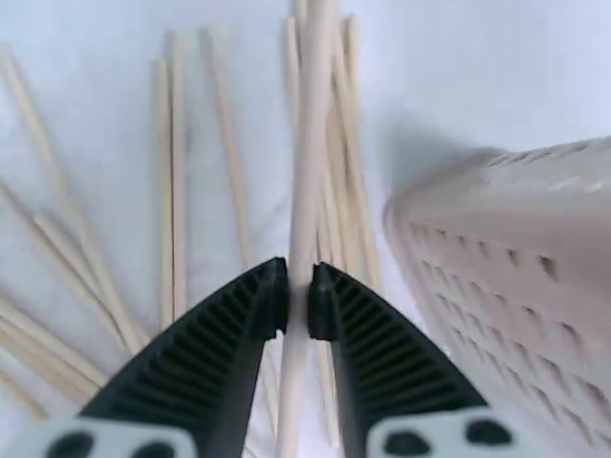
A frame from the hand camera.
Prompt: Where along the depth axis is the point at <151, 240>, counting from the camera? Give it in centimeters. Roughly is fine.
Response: I'd estimate 22cm.

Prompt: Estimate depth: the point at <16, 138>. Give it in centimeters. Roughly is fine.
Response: Maybe 21cm.

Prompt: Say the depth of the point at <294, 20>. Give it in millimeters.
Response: I'd estimate 219mm.

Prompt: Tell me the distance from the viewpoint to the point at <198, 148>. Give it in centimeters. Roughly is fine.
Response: Looks like 22cm.

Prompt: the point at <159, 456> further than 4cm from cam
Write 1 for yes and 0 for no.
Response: 1

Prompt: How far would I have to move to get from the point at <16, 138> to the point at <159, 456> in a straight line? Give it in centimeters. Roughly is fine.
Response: Looks like 18cm.

